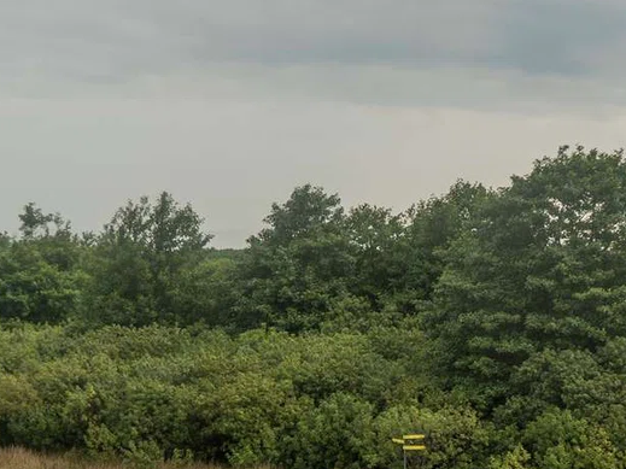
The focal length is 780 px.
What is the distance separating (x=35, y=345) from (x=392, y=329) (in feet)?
46.4

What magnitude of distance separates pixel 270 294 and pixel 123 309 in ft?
25.8

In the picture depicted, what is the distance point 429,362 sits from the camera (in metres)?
22.6

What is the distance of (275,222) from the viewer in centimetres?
3472

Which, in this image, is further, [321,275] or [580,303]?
[321,275]

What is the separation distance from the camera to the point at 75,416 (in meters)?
24.2

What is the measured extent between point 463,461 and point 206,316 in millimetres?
19417

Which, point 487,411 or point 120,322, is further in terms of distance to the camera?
point 120,322

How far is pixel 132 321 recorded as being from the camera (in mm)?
36091

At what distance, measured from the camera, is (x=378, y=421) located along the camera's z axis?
19524 mm

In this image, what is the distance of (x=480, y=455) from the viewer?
61.7 ft

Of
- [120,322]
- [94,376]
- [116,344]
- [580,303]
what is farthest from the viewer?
[120,322]

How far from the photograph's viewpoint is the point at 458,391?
20434mm

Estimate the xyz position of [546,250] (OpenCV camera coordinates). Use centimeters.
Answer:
(641, 42, 2060)

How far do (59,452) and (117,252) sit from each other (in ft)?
48.7

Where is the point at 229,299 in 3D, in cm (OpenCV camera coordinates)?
(-349, 294, 3472)

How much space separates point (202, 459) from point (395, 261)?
525 inches

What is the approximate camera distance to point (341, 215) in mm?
34751

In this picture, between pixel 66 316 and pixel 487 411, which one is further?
pixel 66 316

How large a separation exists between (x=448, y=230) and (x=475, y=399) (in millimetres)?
13378

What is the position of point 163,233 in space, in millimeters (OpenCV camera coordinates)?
(-6780, 99, 38059)

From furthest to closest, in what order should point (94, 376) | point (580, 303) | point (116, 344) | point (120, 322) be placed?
point (120, 322) → point (116, 344) → point (94, 376) → point (580, 303)

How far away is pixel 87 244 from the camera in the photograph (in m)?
56.7
